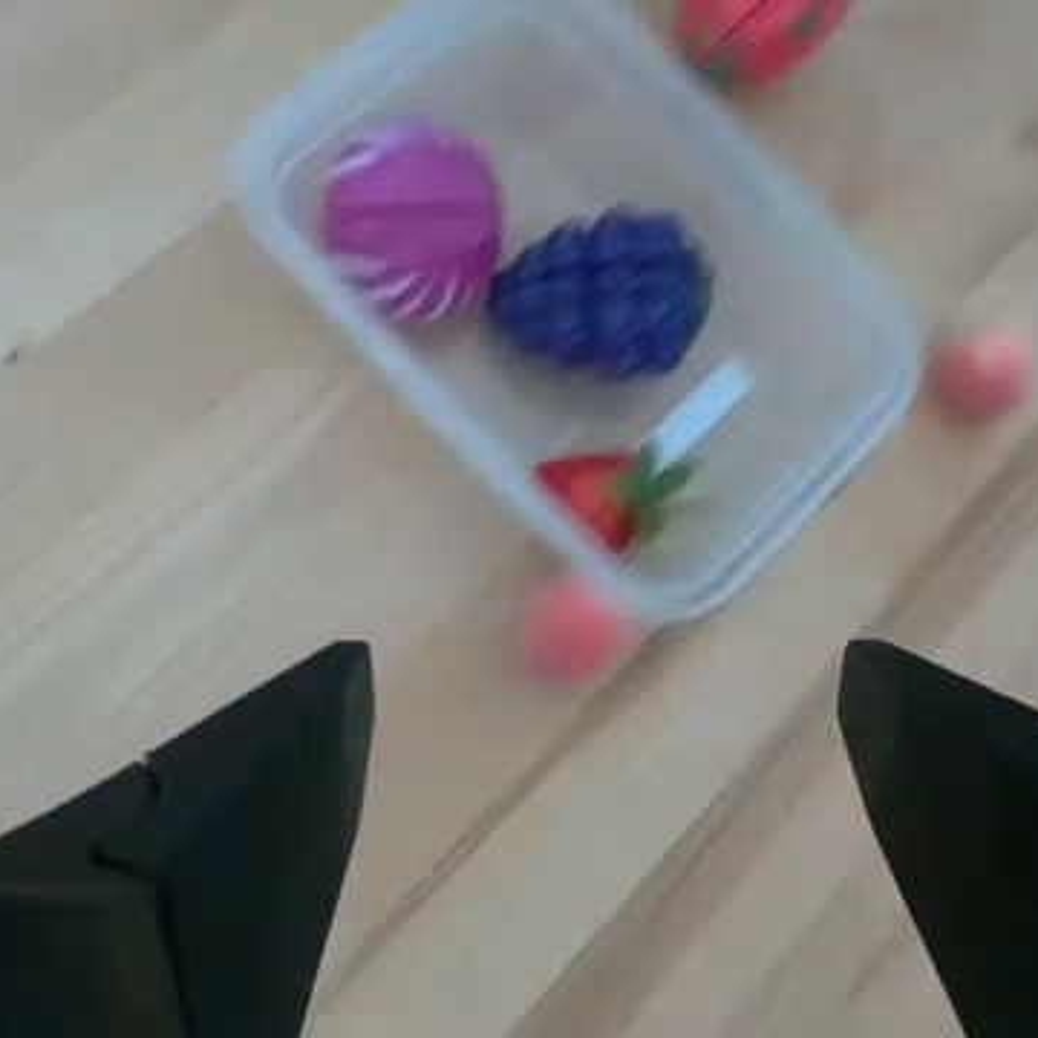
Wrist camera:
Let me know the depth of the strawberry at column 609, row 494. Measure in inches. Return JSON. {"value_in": 10.2}
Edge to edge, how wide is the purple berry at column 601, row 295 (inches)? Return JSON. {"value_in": 1.7}
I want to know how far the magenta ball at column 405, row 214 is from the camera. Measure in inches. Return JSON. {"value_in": 9.7}
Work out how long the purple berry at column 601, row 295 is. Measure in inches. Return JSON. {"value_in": 2.5}
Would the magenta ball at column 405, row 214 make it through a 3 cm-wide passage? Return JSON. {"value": false}
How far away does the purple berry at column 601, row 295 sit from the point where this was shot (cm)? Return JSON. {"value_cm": 25.6}
